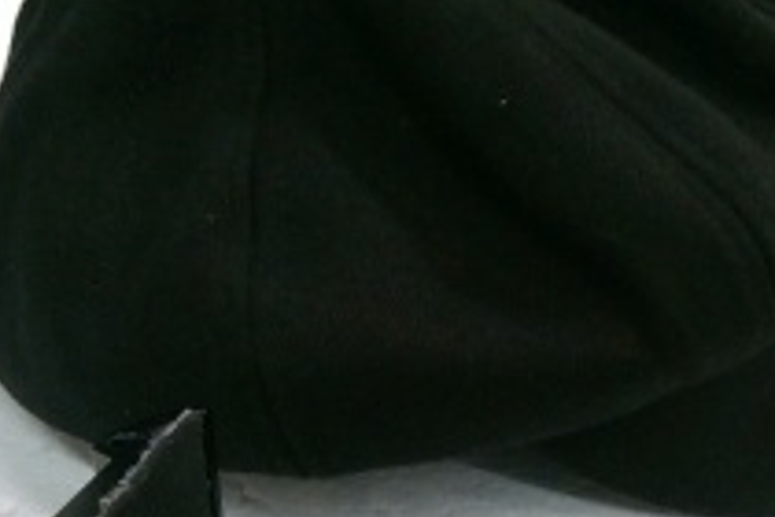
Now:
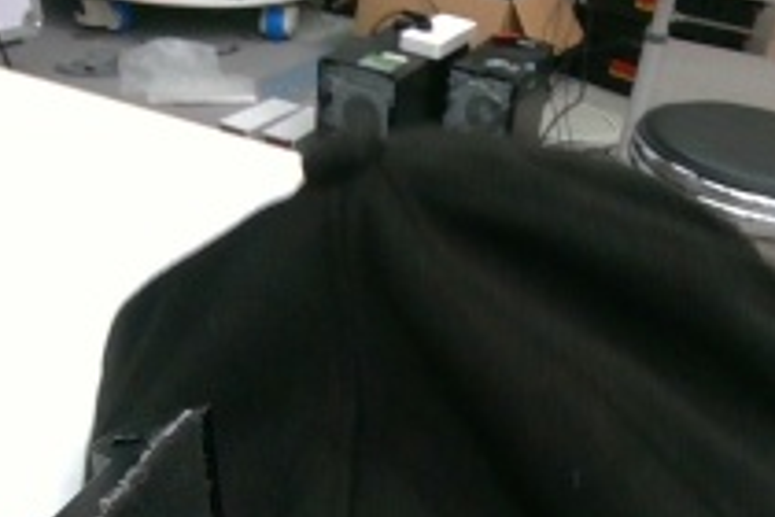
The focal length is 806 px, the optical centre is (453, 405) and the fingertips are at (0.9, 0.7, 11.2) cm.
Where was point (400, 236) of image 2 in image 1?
out of view
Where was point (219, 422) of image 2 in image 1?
[110, 92]
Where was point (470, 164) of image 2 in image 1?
out of view
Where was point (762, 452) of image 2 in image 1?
[720, 107]
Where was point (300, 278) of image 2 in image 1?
out of view
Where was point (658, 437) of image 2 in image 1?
[599, 70]
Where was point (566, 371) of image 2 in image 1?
[493, 1]
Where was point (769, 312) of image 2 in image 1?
out of view
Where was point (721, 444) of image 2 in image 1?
[673, 85]
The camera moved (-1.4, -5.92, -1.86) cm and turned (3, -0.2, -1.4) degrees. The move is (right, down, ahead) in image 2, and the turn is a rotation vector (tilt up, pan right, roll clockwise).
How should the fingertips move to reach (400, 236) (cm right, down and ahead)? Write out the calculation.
In image 1: out of view, so can't triangulate
Depth by eye ≈ 17.9 cm
Right of the camera = (x − centre x) × depth / focal length = (400 − 453) × 17.9 / 806 = -1.2 cm
Down from the camera = (y − centre y) × depth / focal length = (236 − 405) × 17.9 / 806 = -3.8 cm
Offset = (right, down, depth) − fingertips = (-1.2, -3.8, 17.9) − (0.9, 0.7, 11.2) = (-2.1, -4.5, 6.7) cm
Between the fingers? no
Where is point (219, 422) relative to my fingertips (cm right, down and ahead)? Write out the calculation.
In image 1: (110, 92)
Lens distortion: small
Corrected for the turn = (110, 92) rotated by (-3, 0.2, 1.4) degrees = (127, 132)
Disparity in y = 132 − 422 = -290 px
Pixels from centre = 132 − 405 = -273 px
Depth = (focal length × move down − pixels from centre × move ahead) / disparity = (806 × (-5.92) − (-273) × (-1.86)) / (-290) = (-4771.52 − 507.78) / (-290) = -5279.3 / (-290) = 18.2 cm
Right of the camera = (x − centre x) × depth / focal length = (219 − 453) × 18.2 / 806 = -5.3 cm
Down from the camera = (y − centre y) × depth / focal length = (422 − 405) × 18.2 / 806 = 0.4 cm
Offset = (right, down, depth) − fingertips = (-5.3, 0.4, 18.2) − (0.9, 0.7, 11.2) = (-6.2, -0.3, 7.0) cm
Between the fingers? no
